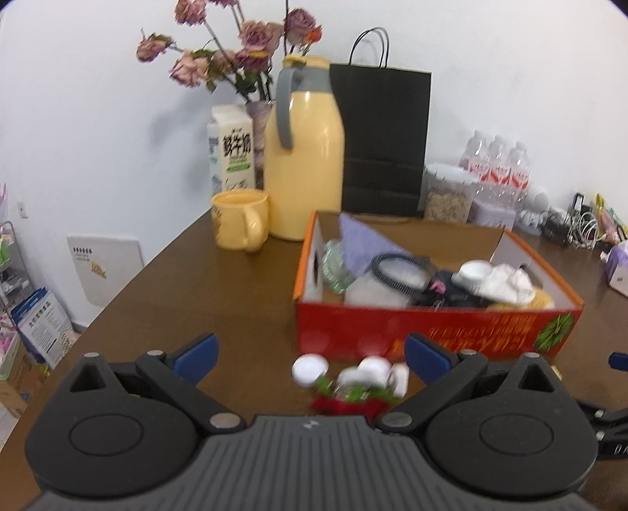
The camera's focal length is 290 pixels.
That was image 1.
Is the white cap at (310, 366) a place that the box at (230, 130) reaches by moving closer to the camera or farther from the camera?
closer

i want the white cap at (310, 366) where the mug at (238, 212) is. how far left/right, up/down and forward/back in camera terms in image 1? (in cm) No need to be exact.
11 centimeters left, then 17 centimeters up, then 19 centimeters forward

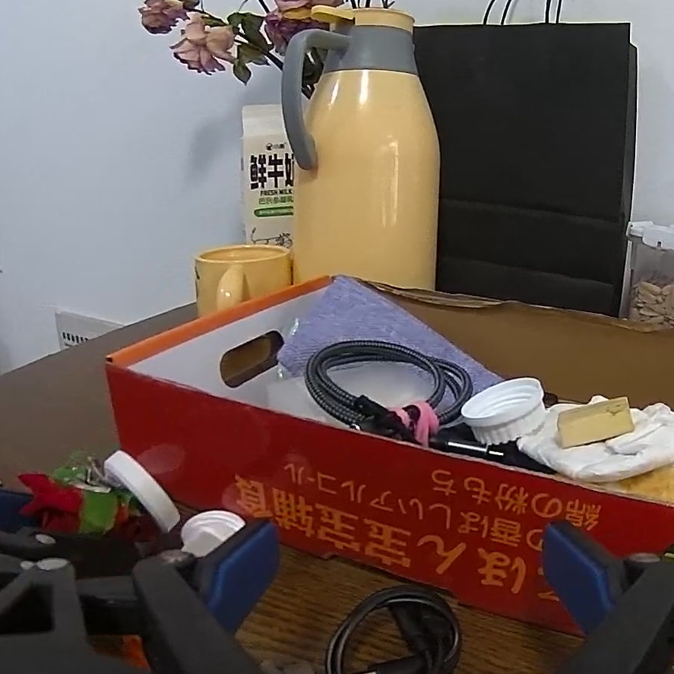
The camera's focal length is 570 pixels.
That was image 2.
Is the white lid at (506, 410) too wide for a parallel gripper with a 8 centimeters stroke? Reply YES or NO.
NO

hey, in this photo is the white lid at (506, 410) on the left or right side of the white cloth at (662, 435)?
left

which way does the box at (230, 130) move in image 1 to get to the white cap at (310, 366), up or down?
down

